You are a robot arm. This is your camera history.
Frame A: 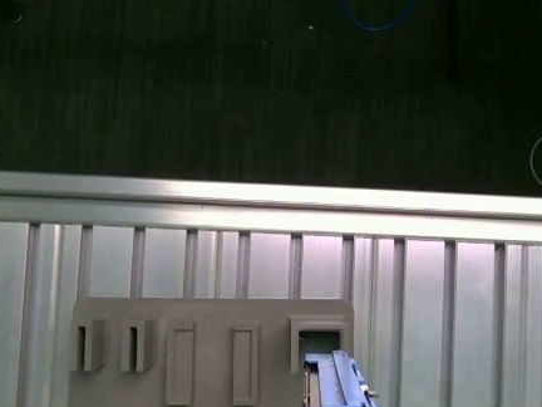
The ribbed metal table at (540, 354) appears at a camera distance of 14.2 inches.
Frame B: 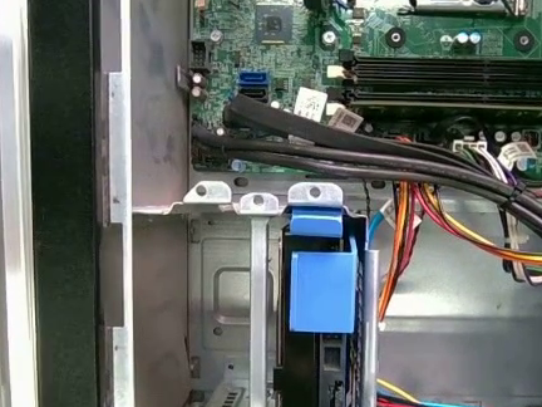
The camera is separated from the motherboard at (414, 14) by 11.4 inches.
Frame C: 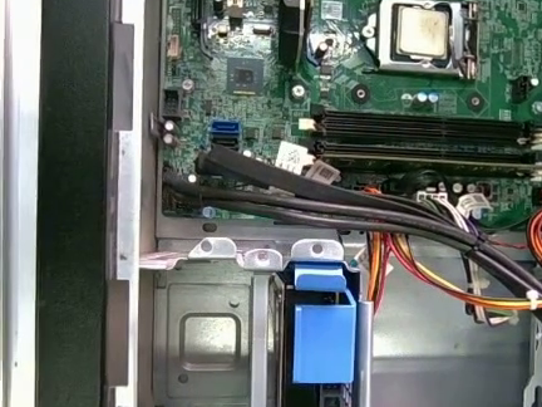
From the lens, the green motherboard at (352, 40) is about 12.3 inches away.
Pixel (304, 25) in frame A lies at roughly 49.8 inches from the camera.
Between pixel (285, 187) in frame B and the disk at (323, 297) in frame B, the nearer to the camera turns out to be the disk at (323, 297) in frame B.
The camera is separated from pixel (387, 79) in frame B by 11.1 inches.
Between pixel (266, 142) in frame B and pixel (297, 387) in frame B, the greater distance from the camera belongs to pixel (266, 142) in frame B.
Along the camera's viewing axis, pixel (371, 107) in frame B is 10.5 inches out.
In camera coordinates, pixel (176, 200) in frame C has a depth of 10.9 inches.
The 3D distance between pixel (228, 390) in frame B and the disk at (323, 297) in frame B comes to 6.7 inches.
